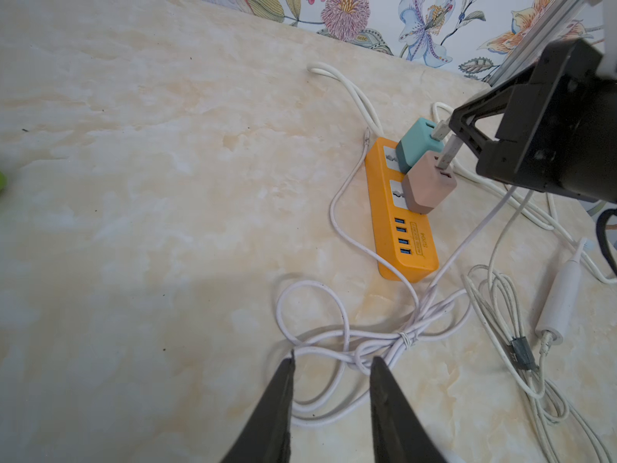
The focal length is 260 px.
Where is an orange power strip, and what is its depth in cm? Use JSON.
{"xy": [403, 235], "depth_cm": 24.5}
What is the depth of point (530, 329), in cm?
29.5
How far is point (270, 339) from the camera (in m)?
0.189
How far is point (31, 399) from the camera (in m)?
0.134
